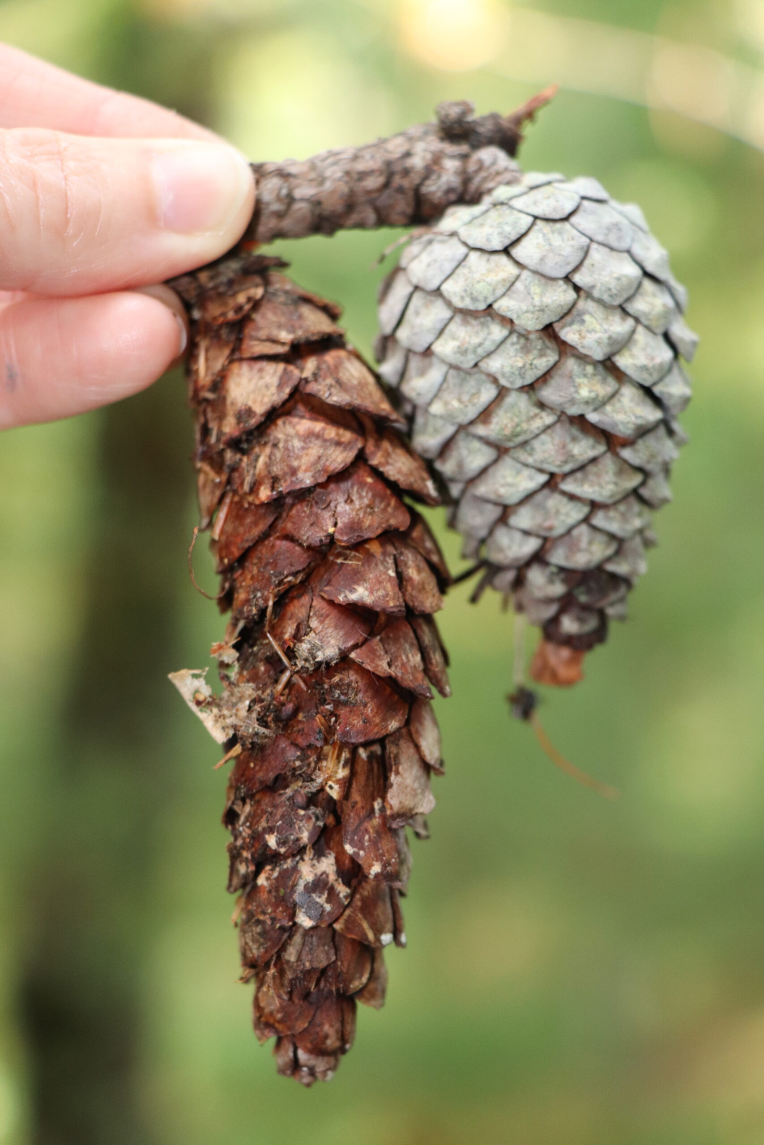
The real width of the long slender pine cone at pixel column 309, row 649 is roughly 3.0 centimetres.
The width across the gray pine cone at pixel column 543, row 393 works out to 3.6 centimetres.
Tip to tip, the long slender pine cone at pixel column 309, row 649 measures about 9.4 centimetres.
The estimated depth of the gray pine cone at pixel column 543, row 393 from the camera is 11.0 centimetres.
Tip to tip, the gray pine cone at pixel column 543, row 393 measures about 6.4 centimetres.
